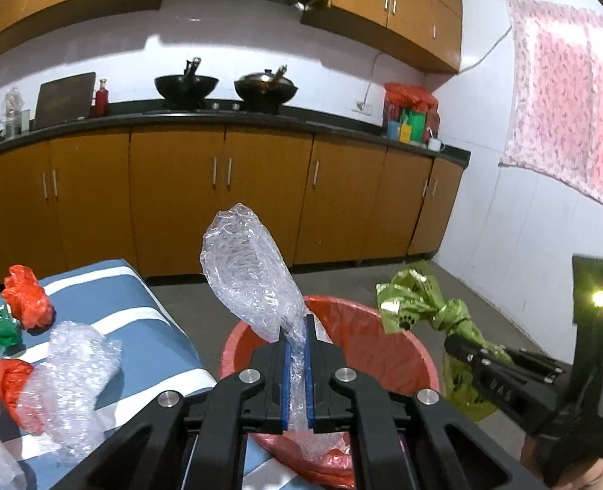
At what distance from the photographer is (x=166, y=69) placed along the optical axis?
108.2cm

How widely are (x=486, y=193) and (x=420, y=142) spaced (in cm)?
58.3

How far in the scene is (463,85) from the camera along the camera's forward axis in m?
1.37

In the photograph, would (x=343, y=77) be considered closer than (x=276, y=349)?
No

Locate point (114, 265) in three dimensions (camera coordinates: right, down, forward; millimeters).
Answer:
(-333, 33, 383)

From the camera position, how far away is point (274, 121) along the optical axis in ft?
3.13

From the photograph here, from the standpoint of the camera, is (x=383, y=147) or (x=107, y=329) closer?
(x=107, y=329)

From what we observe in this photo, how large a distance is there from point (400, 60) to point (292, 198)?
150.2cm

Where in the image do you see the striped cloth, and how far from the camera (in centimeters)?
(150, 322), 29.3 centimeters

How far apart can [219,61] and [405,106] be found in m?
1.24

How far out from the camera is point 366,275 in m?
1.46

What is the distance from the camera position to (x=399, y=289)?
0.23 m

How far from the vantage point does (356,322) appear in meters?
0.41

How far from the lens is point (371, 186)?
1273 mm

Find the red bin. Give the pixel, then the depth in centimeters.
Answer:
(406, 356), 34.1 centimeters

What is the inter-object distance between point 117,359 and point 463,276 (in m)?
1.89

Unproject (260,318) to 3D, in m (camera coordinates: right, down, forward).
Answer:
(-0.018, 0.031, 0.109)

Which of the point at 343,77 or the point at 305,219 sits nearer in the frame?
the point at 305,219

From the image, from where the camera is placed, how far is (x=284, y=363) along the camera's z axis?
8.4cm
